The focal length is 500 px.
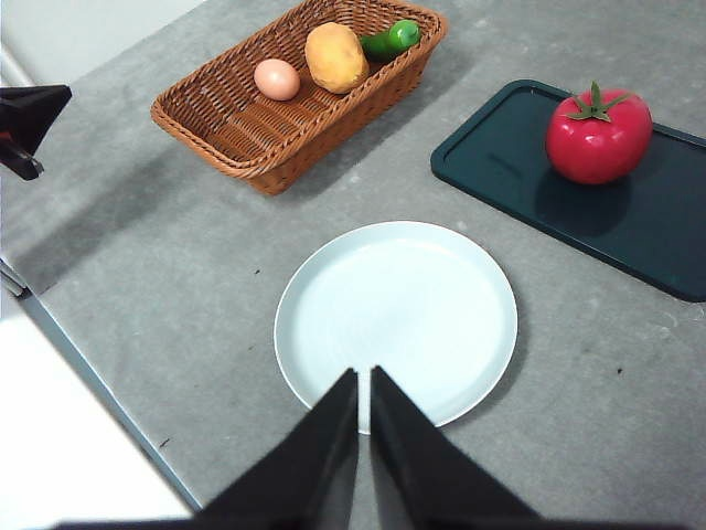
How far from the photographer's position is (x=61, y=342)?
449 mm

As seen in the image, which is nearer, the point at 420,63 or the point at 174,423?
the point at 174,423

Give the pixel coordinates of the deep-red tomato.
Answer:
[598, 135]

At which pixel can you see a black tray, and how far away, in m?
(519, 155), 0.475 m

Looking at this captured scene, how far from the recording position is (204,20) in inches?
30.04

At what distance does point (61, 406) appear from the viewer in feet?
1.335

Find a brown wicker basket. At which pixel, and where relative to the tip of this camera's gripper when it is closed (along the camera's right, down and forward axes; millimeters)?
(211, 116), offset (-174, -198, 449)

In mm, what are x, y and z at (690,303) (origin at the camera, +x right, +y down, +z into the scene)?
(239, 29, 364)

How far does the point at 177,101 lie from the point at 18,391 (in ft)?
1.063

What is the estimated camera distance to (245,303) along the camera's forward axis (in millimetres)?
435

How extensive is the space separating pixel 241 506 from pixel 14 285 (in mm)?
546

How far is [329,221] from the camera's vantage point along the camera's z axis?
0.475 metres

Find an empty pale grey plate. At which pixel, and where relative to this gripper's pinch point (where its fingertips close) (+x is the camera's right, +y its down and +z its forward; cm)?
[332, 287], offset (-2.6, -0.9, 29.9)

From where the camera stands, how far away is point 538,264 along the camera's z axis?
40.5 centimetres

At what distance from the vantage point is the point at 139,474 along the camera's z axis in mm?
362

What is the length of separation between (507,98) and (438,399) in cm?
33.5

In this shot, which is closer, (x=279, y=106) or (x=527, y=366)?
(x=527, y=366)

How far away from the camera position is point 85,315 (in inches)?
18.11

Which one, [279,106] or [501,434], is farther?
[279,106]

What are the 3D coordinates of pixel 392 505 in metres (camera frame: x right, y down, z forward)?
(0.005, 0.044, 0.090)

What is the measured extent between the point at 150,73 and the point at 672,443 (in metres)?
0.730
